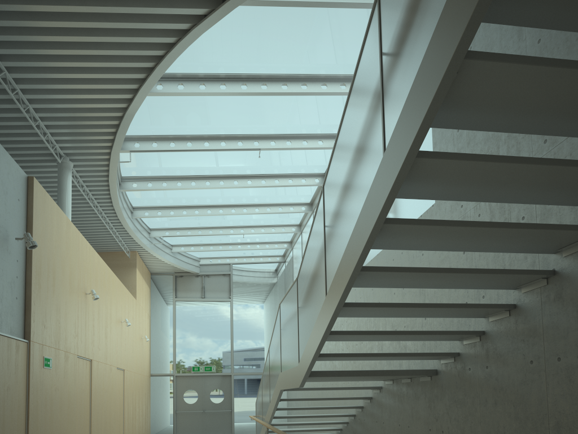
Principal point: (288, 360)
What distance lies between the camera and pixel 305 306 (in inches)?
197

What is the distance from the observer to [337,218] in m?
3.63

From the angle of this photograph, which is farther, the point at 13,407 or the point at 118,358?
the point at 118,358

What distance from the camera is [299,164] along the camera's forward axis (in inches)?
395

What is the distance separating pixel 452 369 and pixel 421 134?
330cm

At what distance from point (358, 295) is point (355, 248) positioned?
536cm

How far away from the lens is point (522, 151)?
3.88 meters

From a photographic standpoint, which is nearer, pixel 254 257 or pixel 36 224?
pixel 36 224

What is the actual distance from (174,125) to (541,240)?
6.85 m

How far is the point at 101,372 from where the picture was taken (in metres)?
9.44

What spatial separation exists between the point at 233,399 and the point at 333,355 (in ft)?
40.5

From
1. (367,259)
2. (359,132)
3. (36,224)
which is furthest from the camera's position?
(367,259)

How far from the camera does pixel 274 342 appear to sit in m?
7.66

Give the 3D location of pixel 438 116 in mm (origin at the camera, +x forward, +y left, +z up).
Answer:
(2286, -712, 1164)

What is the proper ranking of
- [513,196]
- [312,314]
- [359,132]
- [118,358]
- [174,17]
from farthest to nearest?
[118,358], [174,17], [312,314], [359,132], [513,196]

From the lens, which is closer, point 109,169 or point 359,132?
point 359,132

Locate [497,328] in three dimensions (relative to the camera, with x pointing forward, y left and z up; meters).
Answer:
(4.25, -1.84, 0.28)

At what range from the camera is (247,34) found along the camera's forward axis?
6.11m

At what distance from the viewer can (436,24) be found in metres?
1.95

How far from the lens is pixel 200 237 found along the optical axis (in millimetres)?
14535

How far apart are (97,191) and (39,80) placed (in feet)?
11.4

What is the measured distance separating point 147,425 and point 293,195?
28.3ft

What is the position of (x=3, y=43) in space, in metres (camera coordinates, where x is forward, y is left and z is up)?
(5.29, 3.15, 3.49)
